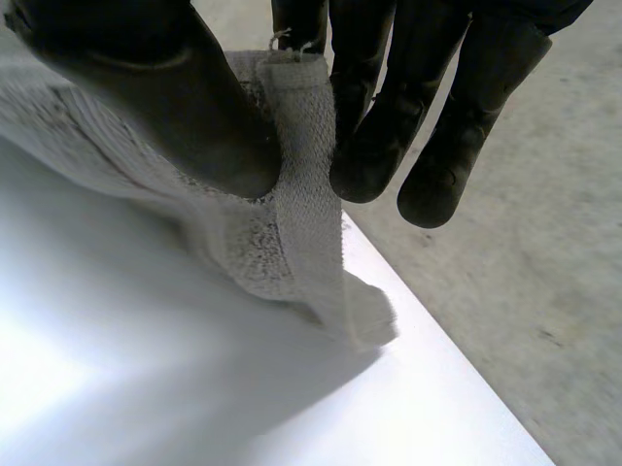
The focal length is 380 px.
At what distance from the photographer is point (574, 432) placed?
490 millimetres

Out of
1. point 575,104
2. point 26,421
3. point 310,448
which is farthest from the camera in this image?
point 575,104

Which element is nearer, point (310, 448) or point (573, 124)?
point (310, 448)

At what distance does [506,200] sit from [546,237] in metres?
0.069

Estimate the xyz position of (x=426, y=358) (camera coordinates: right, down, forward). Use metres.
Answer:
(0.154, 0.168, 0.497)

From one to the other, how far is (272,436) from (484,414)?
32.0 cm

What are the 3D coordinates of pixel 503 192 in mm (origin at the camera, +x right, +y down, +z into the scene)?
(272, -51, 528)

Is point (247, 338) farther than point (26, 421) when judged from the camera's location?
Yes

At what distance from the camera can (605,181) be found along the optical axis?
0.463 metres

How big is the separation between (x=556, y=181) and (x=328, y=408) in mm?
405

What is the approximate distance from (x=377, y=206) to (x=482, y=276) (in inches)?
7.60

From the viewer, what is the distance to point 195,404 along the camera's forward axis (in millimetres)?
288

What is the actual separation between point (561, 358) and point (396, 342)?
0.221 meters

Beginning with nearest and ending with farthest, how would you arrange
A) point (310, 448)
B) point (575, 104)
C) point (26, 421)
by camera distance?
point (26, 421) < point (310, 448) < point (575, 104)

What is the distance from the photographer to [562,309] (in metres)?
0.494

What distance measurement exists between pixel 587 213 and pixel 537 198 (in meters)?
0.058

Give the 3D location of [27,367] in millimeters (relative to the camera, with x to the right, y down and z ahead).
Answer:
(-177, 87, 240)

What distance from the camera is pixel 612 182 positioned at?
18.10 inches

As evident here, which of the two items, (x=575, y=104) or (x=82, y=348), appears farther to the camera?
(x=575, y=104)

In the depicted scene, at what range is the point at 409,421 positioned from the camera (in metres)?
0.401

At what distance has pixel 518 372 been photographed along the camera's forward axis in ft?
1.722

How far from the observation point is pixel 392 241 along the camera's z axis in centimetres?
62.4

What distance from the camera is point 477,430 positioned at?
456 mm
